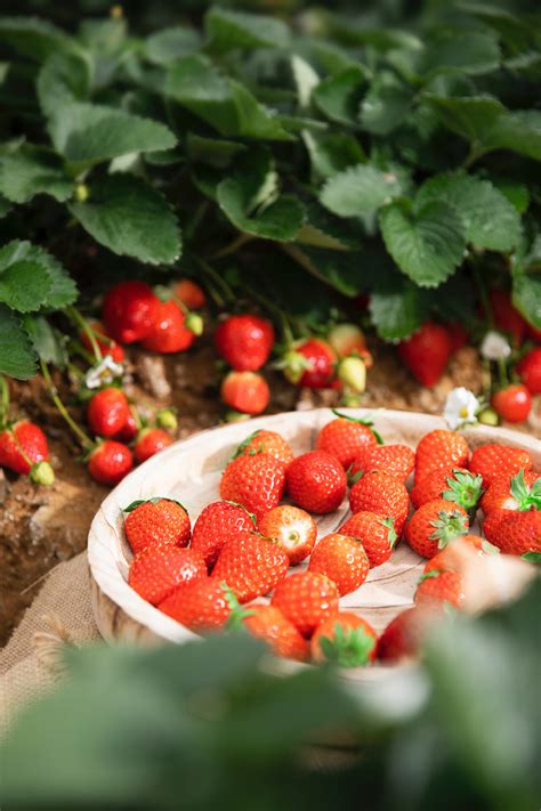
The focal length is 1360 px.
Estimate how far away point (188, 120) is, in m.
0.947
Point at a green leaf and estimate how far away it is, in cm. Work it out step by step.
Location: (104, 132)
Edge pixels: (49, 130), (175, 137)
Size in the image = sqrt((175 - 49)**2 + (137 - 130)**2) = 126 px
Actual size ~ 8.1 cm
Depth = focal length * actual size / size in the image = 1360 * 8.1 / 126 = 87.4 cm
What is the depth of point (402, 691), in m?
0.479
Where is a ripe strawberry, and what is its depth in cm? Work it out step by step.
Location: (250, 565)
Edge pixels: (215, 566), (288, 565)
Size in the image = sqrt((288 - 215)**2 + (566 - 565)**2) = 73 px
Actual size ~ 3.5 cm
Depth = focal length * actual size / size in the image = 1360 * 3.5 / 73 = 65.2 cm
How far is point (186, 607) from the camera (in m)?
0.613
